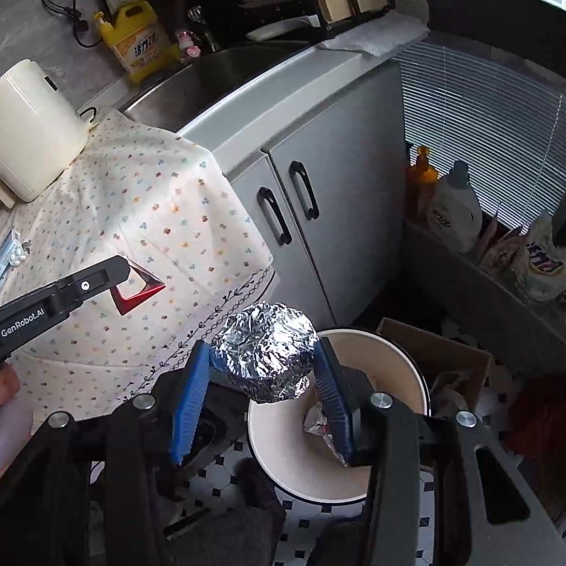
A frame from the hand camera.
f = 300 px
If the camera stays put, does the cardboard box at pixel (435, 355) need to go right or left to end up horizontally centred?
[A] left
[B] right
A
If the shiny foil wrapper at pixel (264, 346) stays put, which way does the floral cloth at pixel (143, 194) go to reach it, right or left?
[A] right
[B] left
A
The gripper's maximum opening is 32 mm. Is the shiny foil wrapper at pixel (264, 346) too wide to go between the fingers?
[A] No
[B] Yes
B
